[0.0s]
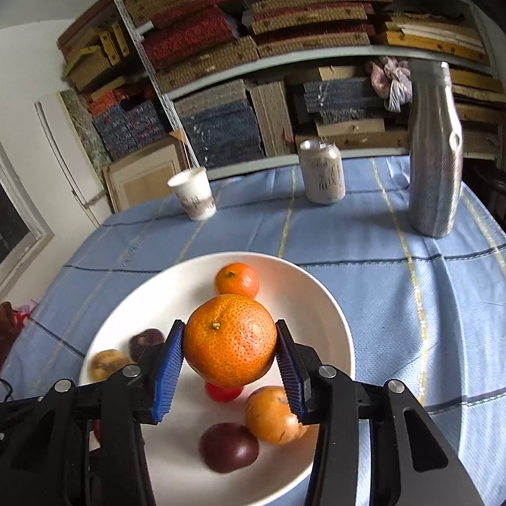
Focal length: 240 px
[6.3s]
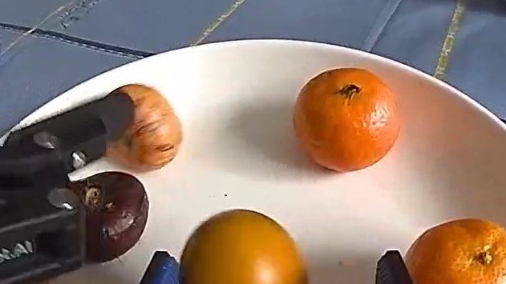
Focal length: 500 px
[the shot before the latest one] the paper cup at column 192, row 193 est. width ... 6cm
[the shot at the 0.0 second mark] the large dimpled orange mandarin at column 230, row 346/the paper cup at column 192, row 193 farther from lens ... the paper cup
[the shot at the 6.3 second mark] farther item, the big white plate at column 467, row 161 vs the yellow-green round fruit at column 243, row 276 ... the big white plate
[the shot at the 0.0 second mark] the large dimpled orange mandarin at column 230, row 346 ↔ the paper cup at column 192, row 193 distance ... 34cm
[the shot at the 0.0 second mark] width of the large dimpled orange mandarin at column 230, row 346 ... 4cm
